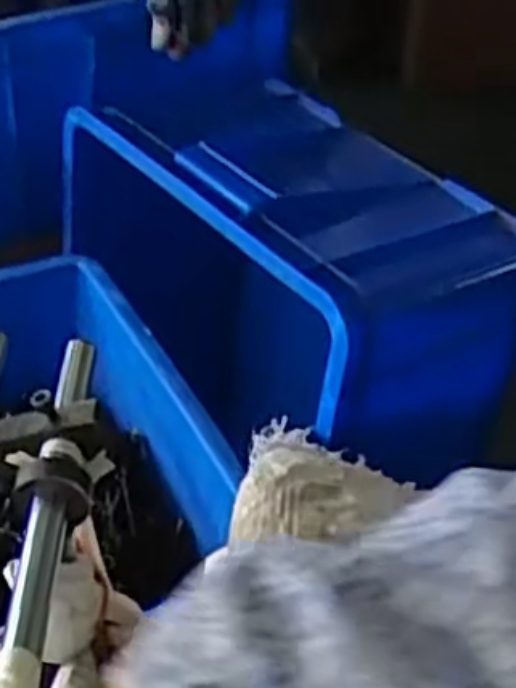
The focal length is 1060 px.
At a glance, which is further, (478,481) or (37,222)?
(37,222)

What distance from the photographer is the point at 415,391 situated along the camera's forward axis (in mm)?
834

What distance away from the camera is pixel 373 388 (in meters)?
0.798

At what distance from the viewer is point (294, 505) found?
56.9 centimetres

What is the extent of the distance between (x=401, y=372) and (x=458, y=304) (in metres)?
0.082

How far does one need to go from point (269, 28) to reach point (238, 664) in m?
0.848

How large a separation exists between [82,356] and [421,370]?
0.378 metres

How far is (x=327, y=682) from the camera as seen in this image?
0.837ft

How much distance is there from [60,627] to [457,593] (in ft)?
0.842

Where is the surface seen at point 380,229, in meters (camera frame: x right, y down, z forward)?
(0.099, -0.093, 0.871)

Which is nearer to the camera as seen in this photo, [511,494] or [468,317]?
[511,494]

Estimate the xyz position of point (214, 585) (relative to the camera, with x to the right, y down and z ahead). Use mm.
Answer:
(-11, 64, 278)

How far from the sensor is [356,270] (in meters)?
0.809

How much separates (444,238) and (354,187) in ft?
0.290

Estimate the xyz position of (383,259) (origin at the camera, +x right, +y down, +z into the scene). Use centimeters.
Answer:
(9.8, -6.6, 83.6)

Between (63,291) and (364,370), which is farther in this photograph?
(63,291)

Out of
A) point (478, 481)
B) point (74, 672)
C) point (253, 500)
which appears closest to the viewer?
point (478, 481)

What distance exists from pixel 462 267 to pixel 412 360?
0.333ft

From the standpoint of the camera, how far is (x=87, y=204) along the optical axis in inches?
39.78

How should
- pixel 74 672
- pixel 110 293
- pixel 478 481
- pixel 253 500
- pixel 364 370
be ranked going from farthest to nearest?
pixel 110 293 > pixel 364 370 > pixel 253 500 > pixel 74 672 > pixel 478 481

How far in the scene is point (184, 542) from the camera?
0.841 metres

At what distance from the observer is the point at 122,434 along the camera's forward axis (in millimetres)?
899

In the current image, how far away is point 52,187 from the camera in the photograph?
3.260 ft
